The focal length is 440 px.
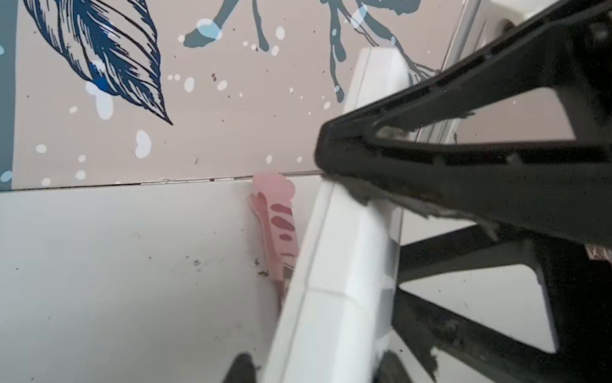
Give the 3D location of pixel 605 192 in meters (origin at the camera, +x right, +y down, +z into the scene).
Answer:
(0.049, 0.000, 0.071)

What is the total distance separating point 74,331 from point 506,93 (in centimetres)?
28.0

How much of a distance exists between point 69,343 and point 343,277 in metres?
0.25

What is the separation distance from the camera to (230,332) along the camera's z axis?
323mm

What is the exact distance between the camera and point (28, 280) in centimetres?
30.7

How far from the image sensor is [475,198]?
87 mm

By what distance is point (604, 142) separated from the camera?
7.4cm

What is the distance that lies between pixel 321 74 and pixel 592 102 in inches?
19.03

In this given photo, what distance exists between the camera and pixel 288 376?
0.267 feet

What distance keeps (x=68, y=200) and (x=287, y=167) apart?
0.913 feet

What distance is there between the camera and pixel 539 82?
109 millimetres

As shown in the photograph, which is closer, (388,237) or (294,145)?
(388,237)

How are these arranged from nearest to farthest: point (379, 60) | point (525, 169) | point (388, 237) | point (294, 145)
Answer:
point (525, 169) → point (388, 237) → point (379, 60) → point (294, 145)

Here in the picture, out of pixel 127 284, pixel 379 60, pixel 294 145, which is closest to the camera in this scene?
pixel 379 60

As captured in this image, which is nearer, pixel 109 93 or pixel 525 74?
pixel 525 74

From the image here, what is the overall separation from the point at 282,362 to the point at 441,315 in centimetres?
7.1

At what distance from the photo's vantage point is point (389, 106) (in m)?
0.11

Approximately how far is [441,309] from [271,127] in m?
0.43

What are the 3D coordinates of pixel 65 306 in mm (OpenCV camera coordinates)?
(-155, 66, 299)

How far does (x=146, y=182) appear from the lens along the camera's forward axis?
18.98 inches

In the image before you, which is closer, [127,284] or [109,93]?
[127,284]

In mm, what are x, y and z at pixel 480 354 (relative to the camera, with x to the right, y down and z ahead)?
(48, 41, 128)

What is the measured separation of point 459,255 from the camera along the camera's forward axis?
5.95 inches
